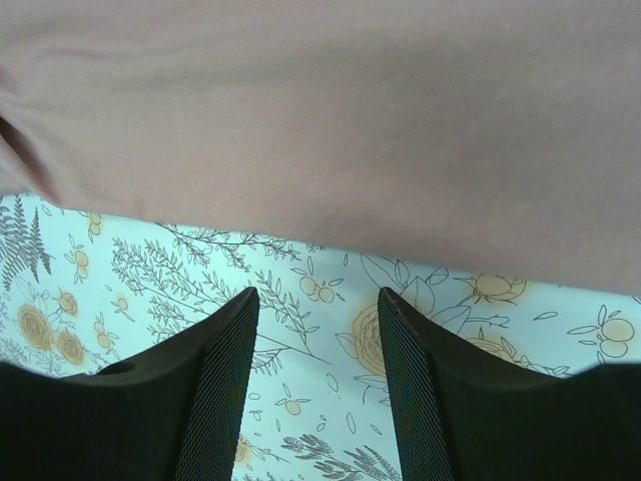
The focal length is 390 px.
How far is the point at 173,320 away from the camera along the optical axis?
0.797 feet

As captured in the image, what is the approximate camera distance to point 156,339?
0.254 meters

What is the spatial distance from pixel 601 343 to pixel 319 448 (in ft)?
0.499

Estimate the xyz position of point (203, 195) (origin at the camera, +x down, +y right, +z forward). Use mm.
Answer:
(-26, -62, 208)

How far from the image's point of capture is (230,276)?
215 millimetres

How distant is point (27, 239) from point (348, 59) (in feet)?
0.874

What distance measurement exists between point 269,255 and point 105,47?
0.468 ft

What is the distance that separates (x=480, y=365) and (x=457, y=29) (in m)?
0.123

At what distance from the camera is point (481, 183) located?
0.153 m

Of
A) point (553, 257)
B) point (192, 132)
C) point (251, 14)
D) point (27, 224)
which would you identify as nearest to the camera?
point (553, 257)

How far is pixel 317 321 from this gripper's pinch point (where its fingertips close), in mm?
55

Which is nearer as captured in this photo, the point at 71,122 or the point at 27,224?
the point at 71,122

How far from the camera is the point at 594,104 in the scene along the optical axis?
13.2 cm

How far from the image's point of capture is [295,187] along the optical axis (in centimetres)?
18.5

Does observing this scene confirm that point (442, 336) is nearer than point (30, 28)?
Yes

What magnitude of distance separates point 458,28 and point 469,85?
0.81 inches

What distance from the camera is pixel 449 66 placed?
14.6 centimetres

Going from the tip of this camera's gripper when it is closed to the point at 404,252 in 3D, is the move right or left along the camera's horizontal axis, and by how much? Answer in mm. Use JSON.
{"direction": "right", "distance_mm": 38}

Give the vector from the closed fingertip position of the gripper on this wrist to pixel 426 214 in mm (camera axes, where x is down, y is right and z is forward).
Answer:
(-32, 45, 15)

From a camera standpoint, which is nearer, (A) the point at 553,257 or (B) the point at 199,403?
(B) the point at 199,403

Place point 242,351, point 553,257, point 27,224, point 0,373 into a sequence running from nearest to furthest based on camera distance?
point 0,373 < point 242,351 < point 553,257 < point 27,224

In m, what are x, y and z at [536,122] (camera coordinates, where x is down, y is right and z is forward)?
(-0.044, 0.077, 0.140)

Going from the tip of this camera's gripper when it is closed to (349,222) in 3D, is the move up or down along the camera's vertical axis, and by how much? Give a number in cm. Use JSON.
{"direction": "up", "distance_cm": 2.9}

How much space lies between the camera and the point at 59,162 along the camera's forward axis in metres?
0.236

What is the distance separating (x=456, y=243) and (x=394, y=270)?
3.0 cm

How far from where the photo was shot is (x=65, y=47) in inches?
8.66

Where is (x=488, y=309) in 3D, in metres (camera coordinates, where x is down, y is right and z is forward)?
(0.027, 0.070, 0.164)
